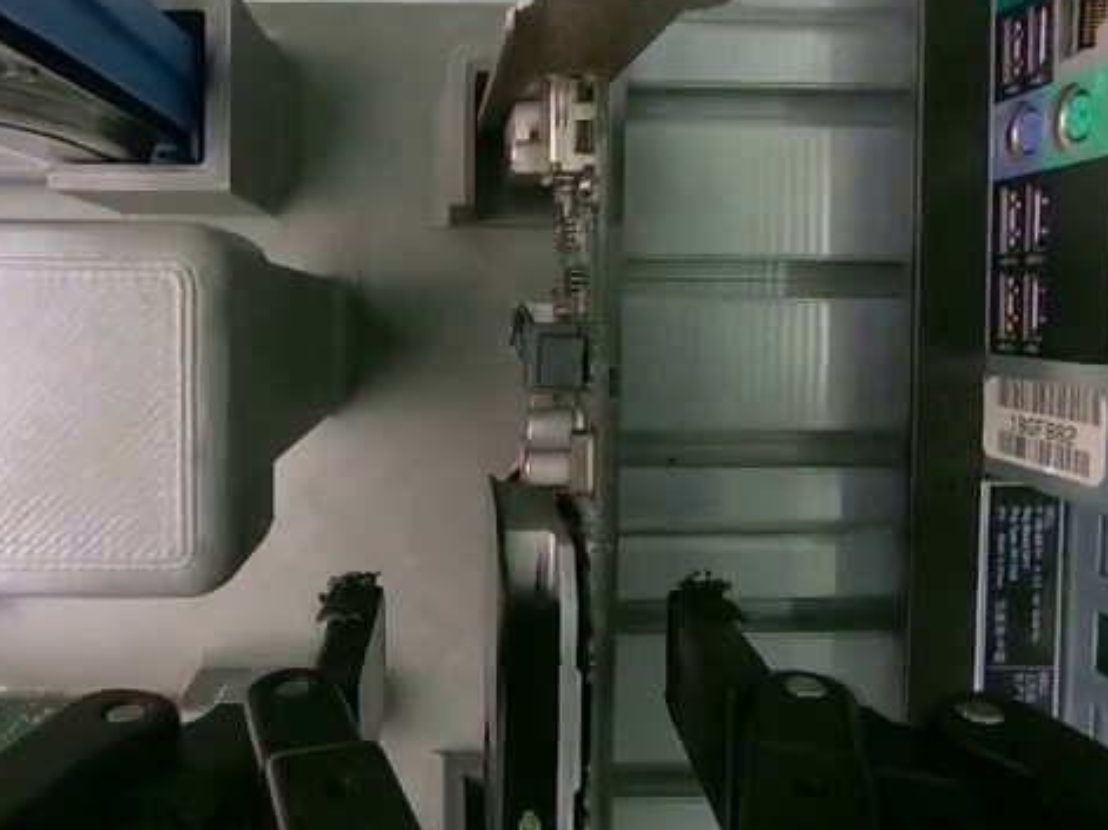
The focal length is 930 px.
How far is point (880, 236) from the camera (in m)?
0.213
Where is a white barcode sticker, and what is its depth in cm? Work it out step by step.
Position in the image: (1045, 426)
Edges: (1039, 471), (1051, 385)
Size in the image = √((1051 − 1039)² + (471 − 385)²) = 87 px
Real size ≈ 1.7 cm
Depth = focal length × real size / size in the image = 930 × 1.7 / 87 = 18.2 cm
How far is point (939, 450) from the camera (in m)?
0.200
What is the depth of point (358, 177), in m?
0.208
